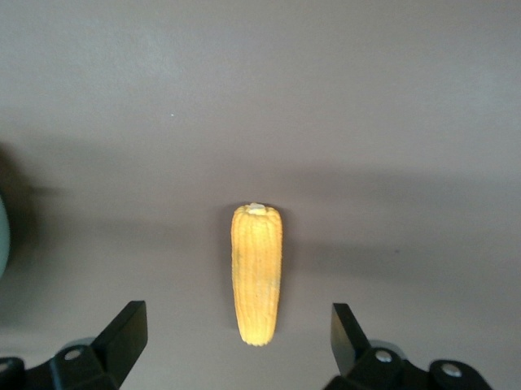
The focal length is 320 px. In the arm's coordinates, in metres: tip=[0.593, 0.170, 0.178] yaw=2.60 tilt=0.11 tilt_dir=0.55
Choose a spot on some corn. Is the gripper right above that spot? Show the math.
Corn: pixel (256, 223)
Spot straight below the gripper: (257, 228)
Gap right in the image ≈ -0.001 m
Gap up in the image ≈ 0.005 m
Image right, in the arm's axes = (cos(yaw), sin(yaw)) = (cos(2.60), sin(2.60)) = (-0.857, 0.516)
Image up, in the arm's axes = (-sin(yaw), cos(yaw)) = (-0.516, -0.857)
Move = gap right × image right + gap up × image up = -0.001 × (-0.857, 0.516) + 0.005 × (-0.516, -0.857) = (-0.002, -0.005) m
Goal = tip + move = (0.593, 0.170) + (-0.002, -0.005) = (0.591, 0.165) m
Length of the move = √((-0.002)² + (-0.005)²) = 0.005 m
Lined up (within 0.02 m)? 0.005 < 0.02, so yes
